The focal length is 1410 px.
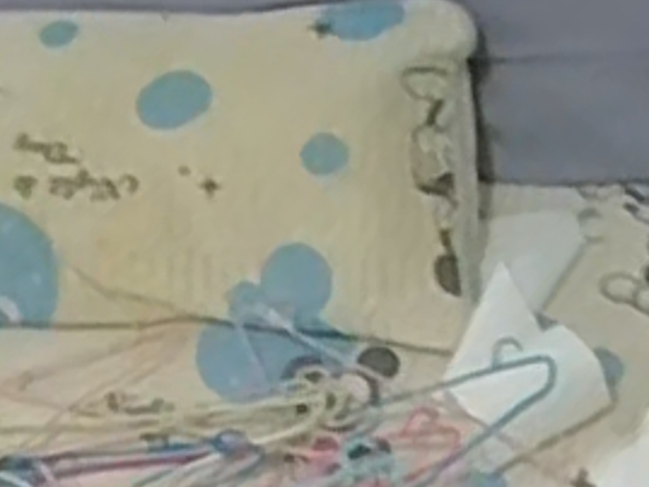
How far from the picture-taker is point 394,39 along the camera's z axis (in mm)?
1466

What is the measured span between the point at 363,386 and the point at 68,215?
13.27 inches

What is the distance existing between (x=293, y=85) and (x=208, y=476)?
41.4cm

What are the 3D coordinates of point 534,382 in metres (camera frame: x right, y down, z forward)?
(0.179, 0.118, 1.205)

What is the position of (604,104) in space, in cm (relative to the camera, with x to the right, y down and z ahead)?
(29.0, -14.4, 145.1)

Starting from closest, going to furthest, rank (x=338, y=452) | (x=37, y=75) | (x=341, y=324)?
(x=338, y=452), (x=341, y=324), (x=37, y=75)

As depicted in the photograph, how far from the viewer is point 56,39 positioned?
148.9 centimetres

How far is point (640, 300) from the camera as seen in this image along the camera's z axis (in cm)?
134.7

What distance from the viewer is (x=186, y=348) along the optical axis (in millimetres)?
1351

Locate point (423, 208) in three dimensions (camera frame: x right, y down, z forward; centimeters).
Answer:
(9.6, -3.4, 137.0)

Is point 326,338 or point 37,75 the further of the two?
point 37,75

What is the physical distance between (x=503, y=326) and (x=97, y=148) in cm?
45.9

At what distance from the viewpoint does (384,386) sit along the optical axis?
128.9 centimetres

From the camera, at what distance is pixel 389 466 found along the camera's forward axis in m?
1.21

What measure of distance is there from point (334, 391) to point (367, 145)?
0.816 ft

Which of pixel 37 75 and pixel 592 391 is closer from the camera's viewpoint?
pixel 592 391

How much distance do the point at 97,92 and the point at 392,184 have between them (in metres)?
0.33

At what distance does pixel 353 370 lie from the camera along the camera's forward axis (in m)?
1.31

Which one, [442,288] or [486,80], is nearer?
[442,288]

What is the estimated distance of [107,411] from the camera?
4.358 feet

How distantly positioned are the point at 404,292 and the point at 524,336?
0.431 feet

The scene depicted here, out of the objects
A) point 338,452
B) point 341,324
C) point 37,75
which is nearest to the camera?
point 338,452

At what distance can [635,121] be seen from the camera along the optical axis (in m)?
1.44
